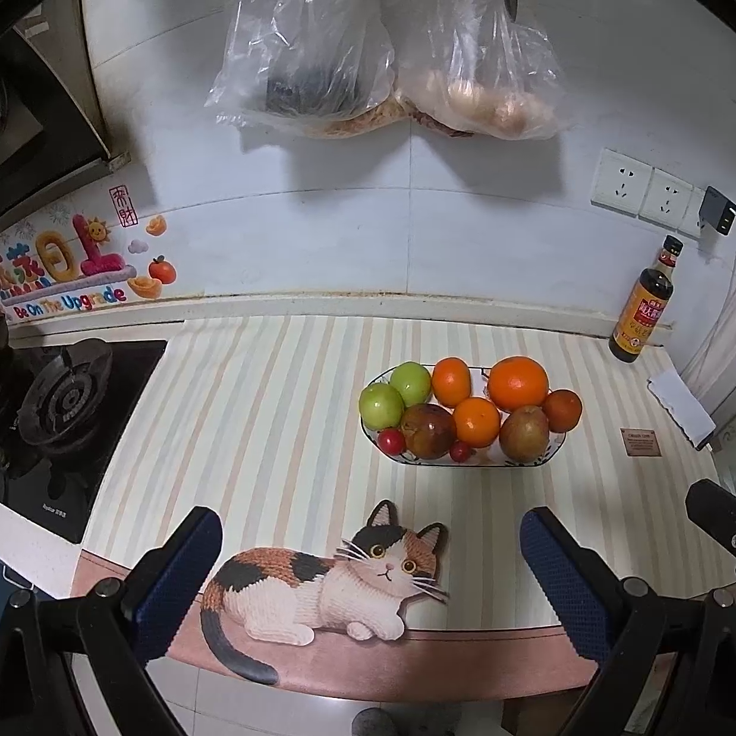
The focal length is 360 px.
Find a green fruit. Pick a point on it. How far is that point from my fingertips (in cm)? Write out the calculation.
Where the fingertips would meet: pixel (367, 496), depth ~ 13.1 cm
Green fruit: pixel (381, 402), depth ~ 42.6 cm
Forward = object depth - fingertip depth = 42.6 - 13.1 = 29.5 cm
Right of the fingertips ~ 1.5 cm
Down from the fingertips ~ -3.4 cm
Straight-line distance = sqrt(forward**2 + right**2 + down**2) = sqrt(29.5**2 + 1.5**2 + (-3.4)**2) = 29.7 cm
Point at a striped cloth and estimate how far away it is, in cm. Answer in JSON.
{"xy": [245, 424], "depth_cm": 49.3}
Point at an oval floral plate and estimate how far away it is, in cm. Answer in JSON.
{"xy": [486, 459], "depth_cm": 43.1}
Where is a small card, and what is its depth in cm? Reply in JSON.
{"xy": [638, 440], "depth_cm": 44.5}
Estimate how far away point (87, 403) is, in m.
0.496
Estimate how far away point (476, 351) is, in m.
0.561
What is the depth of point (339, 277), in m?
0.570
